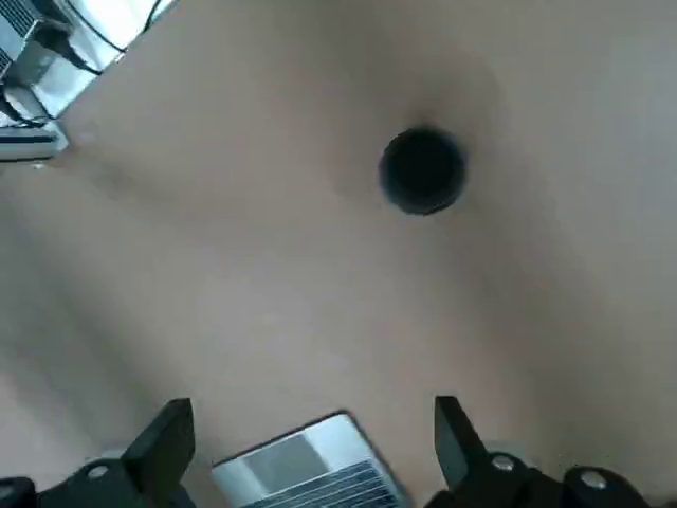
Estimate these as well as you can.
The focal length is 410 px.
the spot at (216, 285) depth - 63 centimeters
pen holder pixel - (423, 170)
